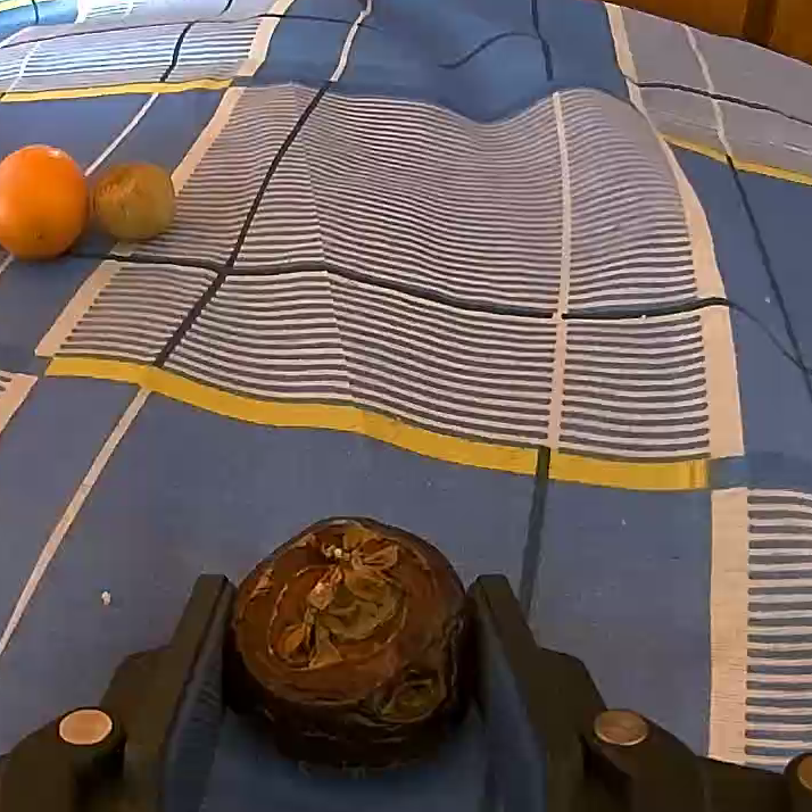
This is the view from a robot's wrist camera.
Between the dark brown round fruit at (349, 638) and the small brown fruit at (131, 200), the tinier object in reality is the small brown fruit.
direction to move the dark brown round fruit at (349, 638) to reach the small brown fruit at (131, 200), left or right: left
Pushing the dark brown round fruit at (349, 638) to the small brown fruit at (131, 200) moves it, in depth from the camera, farther
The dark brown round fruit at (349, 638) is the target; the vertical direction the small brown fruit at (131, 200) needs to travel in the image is down.
